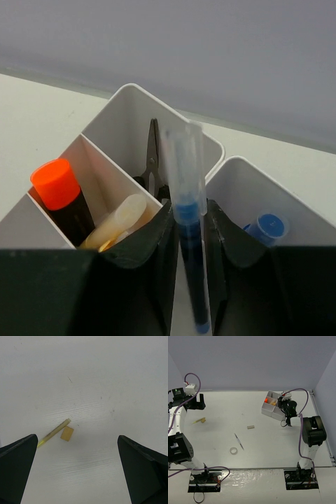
- How much left-right adjustment before the fingers are lined up with the orange-capped black marker at (56, 188)?
(a) 8.9 centimetres left (b) 8.9 centimetres right
- (a) 8.9 centimetres left
- how much further does the gripper need to advance to be level with the orange-capped black marker at (56, 188)
(a) 4.2 centimetres (b) 2.7 centimetres
- (b) 2.7 centimetres
- In which direction and by how much should the end effector translate sideways to align with the blue-capped bottle at (271, 226)?
(a) 4.2 centimetres left (b) 4.2 centimetres right
- (b) 4.2 centimetres right
